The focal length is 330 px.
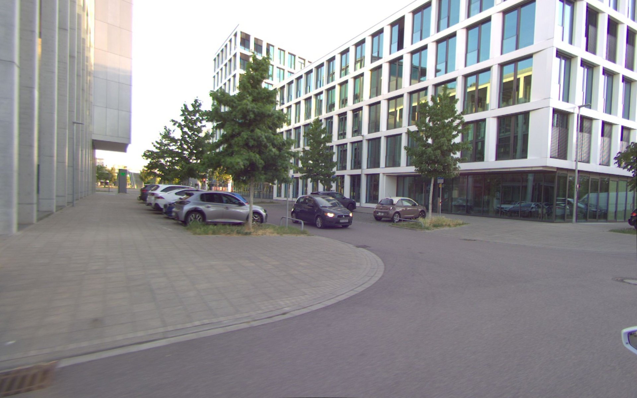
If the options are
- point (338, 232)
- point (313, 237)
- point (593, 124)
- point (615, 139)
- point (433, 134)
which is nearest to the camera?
point (313, 237)

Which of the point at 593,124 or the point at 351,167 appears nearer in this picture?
the point at 593,124

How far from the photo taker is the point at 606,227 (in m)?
16.7

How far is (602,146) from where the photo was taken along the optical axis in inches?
915

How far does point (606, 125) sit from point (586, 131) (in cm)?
276

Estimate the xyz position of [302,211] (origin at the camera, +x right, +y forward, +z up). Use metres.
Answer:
(-0.92, 16.49, -0.47)

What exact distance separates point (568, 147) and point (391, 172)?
46.9 feet

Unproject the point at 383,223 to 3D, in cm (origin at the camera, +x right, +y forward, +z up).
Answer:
(338, 1770, -117)

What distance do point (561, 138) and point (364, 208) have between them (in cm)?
1404

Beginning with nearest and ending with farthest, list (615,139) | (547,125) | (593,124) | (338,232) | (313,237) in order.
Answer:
(313,237) < (338,232) < (547,125) < (593,124) < (615,139)

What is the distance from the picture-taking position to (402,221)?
17859mm

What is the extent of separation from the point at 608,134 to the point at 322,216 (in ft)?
74.4

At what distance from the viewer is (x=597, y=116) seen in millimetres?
22282

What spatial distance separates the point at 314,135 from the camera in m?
28.2

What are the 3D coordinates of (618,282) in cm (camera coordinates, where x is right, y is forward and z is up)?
(561, 616, -147)

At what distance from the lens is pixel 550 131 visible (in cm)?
2046

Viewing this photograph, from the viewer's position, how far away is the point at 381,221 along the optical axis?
18.6 metres

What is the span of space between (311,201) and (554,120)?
17076 millimetres

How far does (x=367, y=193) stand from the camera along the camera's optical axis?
34380 millimetres

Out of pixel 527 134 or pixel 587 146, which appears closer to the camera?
pixel 527 134

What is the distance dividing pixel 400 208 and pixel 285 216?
287 inches

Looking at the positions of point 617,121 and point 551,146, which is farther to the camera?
point 617,121

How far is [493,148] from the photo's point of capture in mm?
22526
